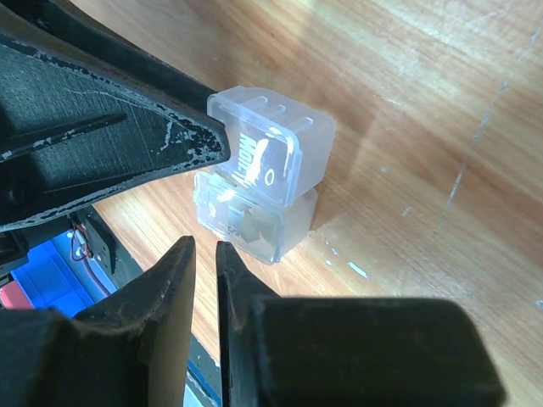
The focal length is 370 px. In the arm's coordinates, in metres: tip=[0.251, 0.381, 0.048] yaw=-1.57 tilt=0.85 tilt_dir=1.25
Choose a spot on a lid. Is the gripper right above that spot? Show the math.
Lid: at (234, 214)
Spot straight below the gripper: (260, 211)
Error right in the picture: about 0.010 m, ignoring height (the point only appears left of the landing spot because of the viewpoint)
Error up in the picture: about 0.018 m
Picture right, in the arm's axes = (cos(yaw), sin(yaw)) = (cos(-1.57), sin(-1.57)) = (0.001, -1.000)
Picture up, in the arm's axes = (-sin(yaw), cos(yaw)) = (1.000, 0.001)
Move = error right * picture right + error up * picture up = 0.010 * (0.001, -1.000) + 0.018 * (1.000, 0.001) = (0.018, -0.010) m
New position = tip + move = (0.251, 0.381) + (0.018, -0.010) = (0.269, 0.371) m
Distance to move = sqrt(0.018^2 + (-0.010)^2) = 0.021 m
Lined up (within 0.02 m)? 0.021 >= 0.02, so no
